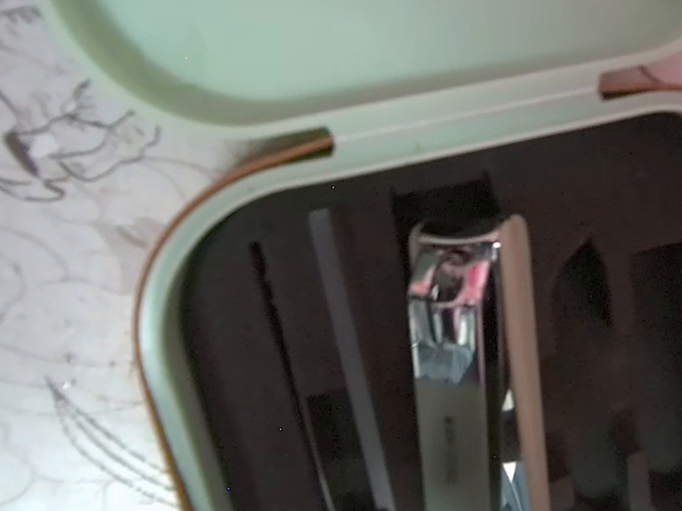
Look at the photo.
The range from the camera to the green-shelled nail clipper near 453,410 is 9.4 centimeters.
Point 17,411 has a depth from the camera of 11.5 centimeters.
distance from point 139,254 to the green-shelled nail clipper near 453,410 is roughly 5.9 centimeters
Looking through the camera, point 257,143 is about 10.3 centimeters away.
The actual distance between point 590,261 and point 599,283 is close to 0.4 centimeters.
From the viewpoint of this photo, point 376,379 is 9.8 centimeters away.
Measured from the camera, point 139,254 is 10.8 centimeters away.
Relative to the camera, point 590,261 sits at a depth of 9.7 centimeters.
